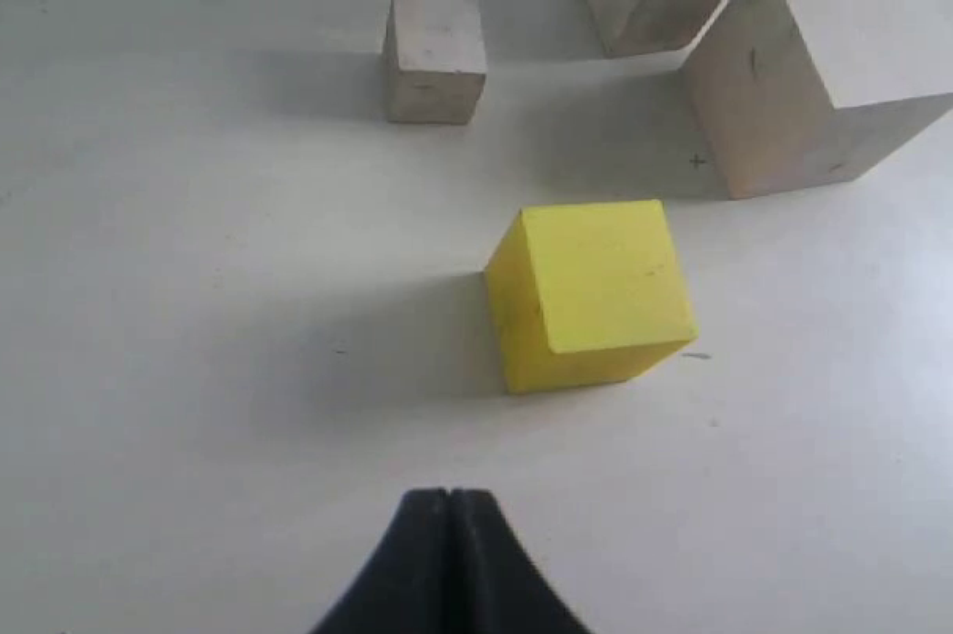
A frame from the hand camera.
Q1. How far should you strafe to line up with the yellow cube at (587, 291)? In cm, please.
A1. right: 5.1

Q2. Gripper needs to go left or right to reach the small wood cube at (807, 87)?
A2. right

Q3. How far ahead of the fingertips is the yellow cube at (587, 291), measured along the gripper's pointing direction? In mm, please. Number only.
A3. 176

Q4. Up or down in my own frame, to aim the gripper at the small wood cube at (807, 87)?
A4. up

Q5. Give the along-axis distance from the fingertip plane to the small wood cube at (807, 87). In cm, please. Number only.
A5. 24.3

